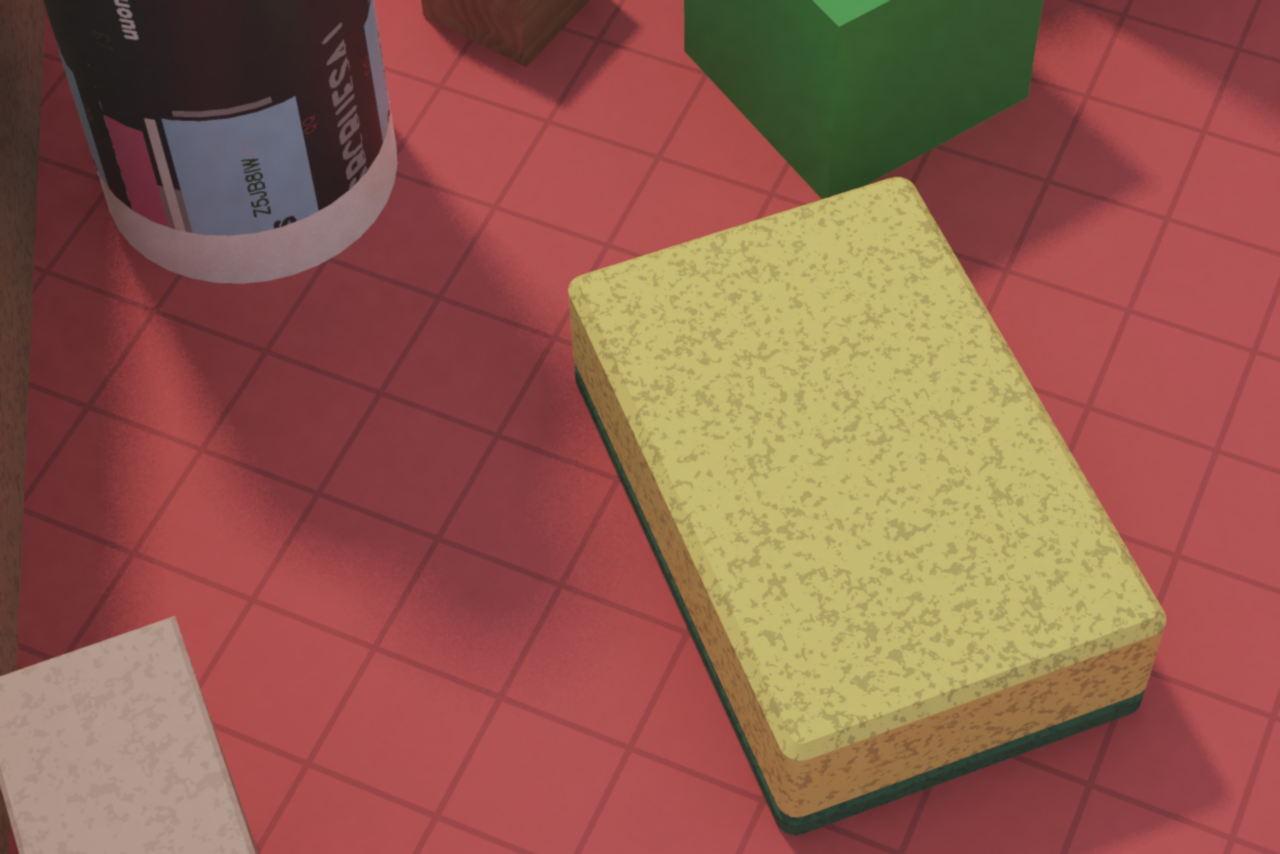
In this picture, how far from the camera is the sponge near (859, 504)?

about 16.3 inches

Tell me how far into the scene the spot at pixel (331, 29) sits, measured from the camera.

about 17.4 inches

the camera and the spot at pixel (806, 628) more than 20 inches apart? Answer yes or no.

no

